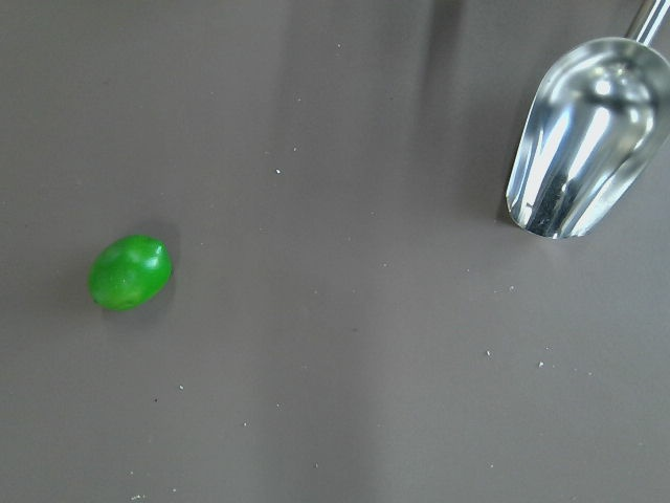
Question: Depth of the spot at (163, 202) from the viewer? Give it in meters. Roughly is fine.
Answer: It's about 0.42 m away.

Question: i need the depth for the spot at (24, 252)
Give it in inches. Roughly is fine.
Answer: Maybe 17 in.

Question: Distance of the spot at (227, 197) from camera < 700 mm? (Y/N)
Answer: Y

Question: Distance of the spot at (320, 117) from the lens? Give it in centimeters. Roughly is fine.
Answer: The spot at (320, 117) sits about 41 cm away.

